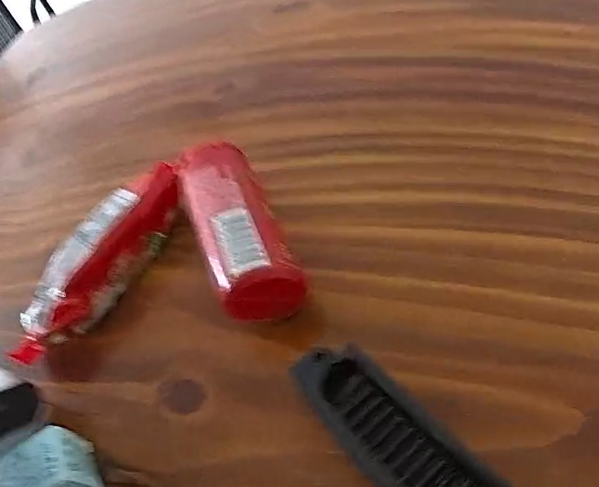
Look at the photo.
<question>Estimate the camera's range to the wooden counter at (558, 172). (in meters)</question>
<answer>0.209 meters</answer>
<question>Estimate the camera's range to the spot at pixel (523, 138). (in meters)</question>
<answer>0.227 meters</answer>
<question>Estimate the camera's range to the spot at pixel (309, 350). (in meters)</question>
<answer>0.187 meters</answer>
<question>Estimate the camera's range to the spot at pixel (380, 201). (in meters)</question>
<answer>0.223 meters</answer>
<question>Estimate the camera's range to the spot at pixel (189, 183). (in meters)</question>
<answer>0.223 meters</answer>
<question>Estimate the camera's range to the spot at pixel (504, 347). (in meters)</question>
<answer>0.166 meters</answer>
